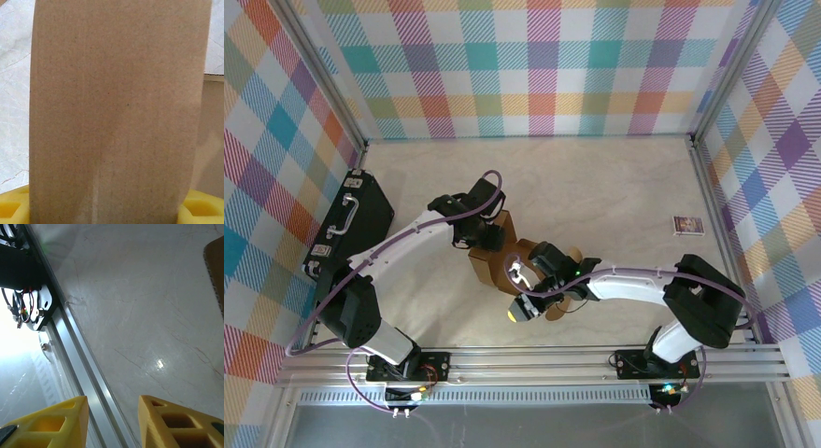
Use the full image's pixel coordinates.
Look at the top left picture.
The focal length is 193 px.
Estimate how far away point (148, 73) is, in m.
0.055
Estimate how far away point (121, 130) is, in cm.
5.7
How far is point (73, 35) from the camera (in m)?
0.056
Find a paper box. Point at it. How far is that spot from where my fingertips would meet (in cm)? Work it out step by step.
Where the fingertips would meet: pixel (98, 190), depth ≈ 9.3 cm
Paper box: pixel (120, 97), depth ≈ 5.7 cm
Ahead = object depth − fingertip depth = 5.7 − 9.3 = -3.6 cm
Right of the fingertips ≈ 0.6 cm
Down from the fingertips ≈ -4.1 cm
Distance = √(ahead² + right² + down²) = √((-3.6)² + 0.6² + (-4.1)²) = 5.5 cm
